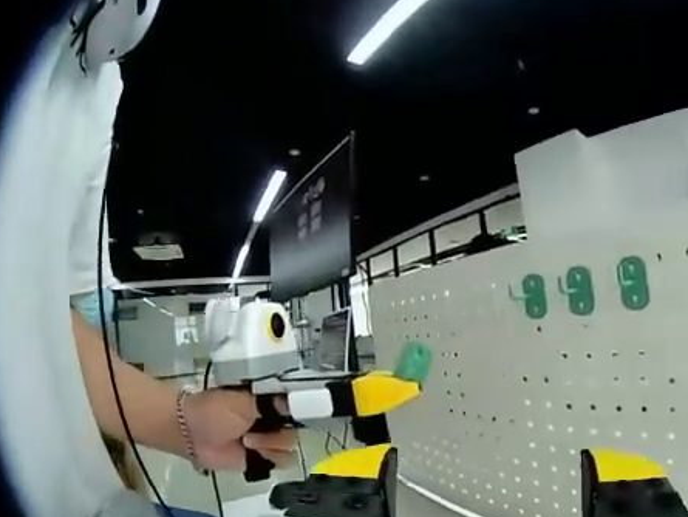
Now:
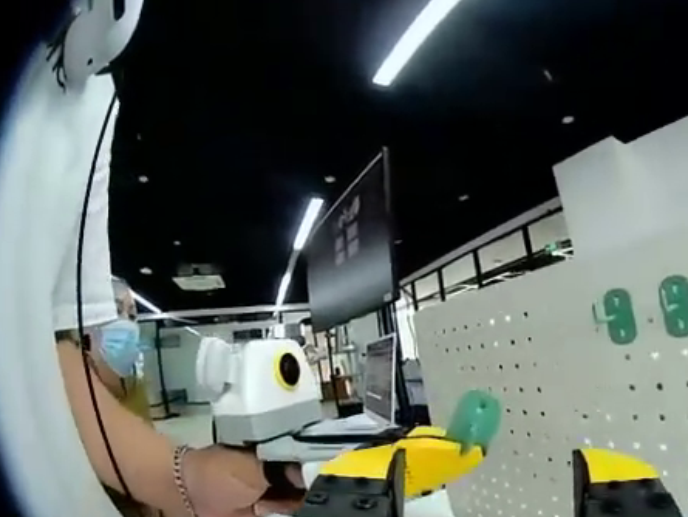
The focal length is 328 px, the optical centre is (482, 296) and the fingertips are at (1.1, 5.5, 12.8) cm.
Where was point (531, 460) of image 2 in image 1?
[477, 420]
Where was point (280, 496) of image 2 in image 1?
[267, 428]
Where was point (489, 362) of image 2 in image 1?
[440, 331]
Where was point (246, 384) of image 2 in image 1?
[246, 334]
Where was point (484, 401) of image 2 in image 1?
[421, 348]
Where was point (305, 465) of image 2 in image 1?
[290, 394]
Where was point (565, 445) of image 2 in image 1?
[509, 406]
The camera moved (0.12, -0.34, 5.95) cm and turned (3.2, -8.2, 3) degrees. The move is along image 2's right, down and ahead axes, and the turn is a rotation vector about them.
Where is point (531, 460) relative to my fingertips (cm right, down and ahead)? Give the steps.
Same point in image 1: (477, 420)
Lens distortion: too large to triangulate
Depth by eye ≈ 32.9 cm
Right of the camera ≈ 5.4 cm
Down from the camera ≈ 18.2 cm
Offset = (right, down, depth) - fingertips = (5.4, 18.2, 32.9) - (1.1, 5.5, 12.8) = (4.3, 12.7, 20.1) cm
Between the fingers? no
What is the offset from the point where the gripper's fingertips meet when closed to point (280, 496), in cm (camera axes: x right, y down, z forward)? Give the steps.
Same point in image 1: (267, 428)
Lens distortion: too large to triangulate
Depth by eye ≈ 16.0 cm
Right of the camera ≈ -13.7 cm
Down from the camera ≈ 13.5 cm
Offset = (right, down, depth) - fingertips = (-13.7, 13.5, 16.0) - (1.1, 5.5, 12.8) = (-14.8, 8.0, 3.2) cm
Between the fingers? no
